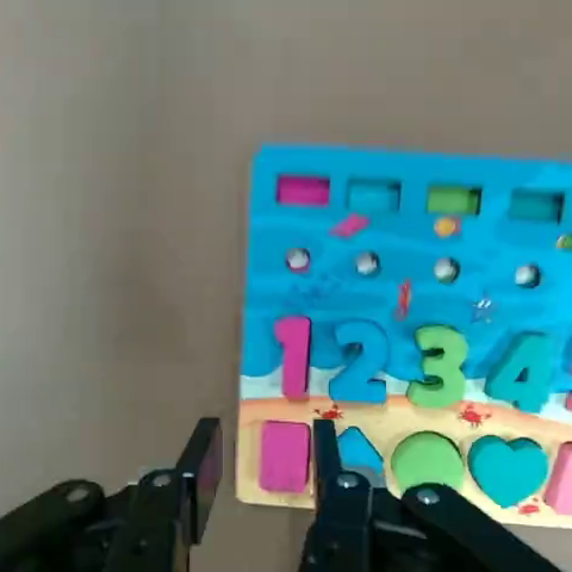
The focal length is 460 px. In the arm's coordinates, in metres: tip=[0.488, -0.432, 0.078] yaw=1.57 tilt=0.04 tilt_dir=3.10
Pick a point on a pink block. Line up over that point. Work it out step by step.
Pink block: pixel (284, 471)
Spot straight below the gripper: (277, 387)
Gap right in the picture ≈ 0.003 m
Gap up in the picture ≈ -0.040 m
Picture right, in the arm's axes = (cos(yaw), sin(yaw)) = (cos(1.57), sin(1.57)) = (0.001, 1.000)
Picture up, in the arm's axes = (-sin(yaw), cos(yaw)) = (-1.000, 0.001)
Move = gap right · picture right + gap up · picture up = 0.003 · (0.001, 1.000) + (-0.040) · (-1.000, 0.001) = (0.040, 0.003) m
Goal = tip + move = (0.488, -0.432) + (0.040, 0.003) = (0.528, -0.429) m
Length of the move = √(0.040² + 0.003²) = 0.040 m
Already lined up (within 0.02 m)? 0.040 ≥ 0.02, so no
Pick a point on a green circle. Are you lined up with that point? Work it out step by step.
Green circle: pixel (427, 458)
Spot straight below the gripper: (277, 387)
Gap right in the picture ≈ 0.071 m
Gap up in the picture ≈ -0.033 m
Picture right, in the arm's axes = (cos(yaw), sin(yaw)) = (cos(1.57), sin(1.57)) = (0.001, 1.000)
Picture up, in the arm's axes = (-sin(yaw), cos(yaw)) = (-1.000, 0.001)
Move = gap right · picture right + gap up · picture up = 0.071 · (0.001, 1.000) + (-0.033) · (-1.000, 0.001) = (0.033, 0.071) m
Goal = tip + move = (0.488, -0.432) + (0.033, 0.071) = (0.521, -0.361) m
Length of the move = √(0.033² + 0.071²) = 0.078 m
Lined up (within 0.02 m)? 0.078 ≥ 0.02, so no
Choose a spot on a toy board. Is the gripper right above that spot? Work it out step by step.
Toy board: pixel (466, 310)
Spot straight below the gripper: (277, 387)
Gap right in the picture ≈ 0.089 m
Gap up in the picture ≈ 0.037 m
Picture right, in the arm's axes = (cos(yaw), sin(yaw)) = (cos(1.57), sin(1.57)) = (0.001, 1.000)
Picture up, in the arm's axes = (-sin(yaw), cos(yaw)) = (-1.000, 0.001)
Move = gap right · picture right + gap up · picture up = 0.089 · (0.001, 1.000) + 0.037 · (-1.000, 0.001) = (-0.037, 0.089) m
Goal = tip + move = (0.488, -0.432) + (-0.037, 0.089) = (0.451, -0.343) m
Length of the move = √((-0.037)² + 0.089²) = 0.096 m
Lined up (within 0.02 m)? 0.096 ≥ 0.02, so no
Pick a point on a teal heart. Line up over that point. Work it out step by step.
Teal heart: pixel (509, 470)
Spot straight below the gripper: (277, 387)
Gap right in the picture ≈ 0.109 m
Gap up in the picture ≈ -0.039 m
Picture right, in the arm's axes = (cos(yaw), sin(yaw)) = (cos(1.57), sin(1.57)) = (0.001, 1.000)
Picture up, in the arm's axes = (-sin(yaw), cos(yaw)) = (-1.000, 0.001)
Move = gap right · picture right + gap up · picture up = 0.109 · (0.001, 1.000) + (-0.039) · (-1.000, 0.001) = (0.039, 0.109) m
Goal = tip + move = (0.488, -0.432) + (0.039, 0.109) = (0.527, -0.323) m
Length of the move = √(0.039² + 0.109²) = 0.116 m
Already lined up (within 0.02 m)? 0.116 ≥ 0.02, so no
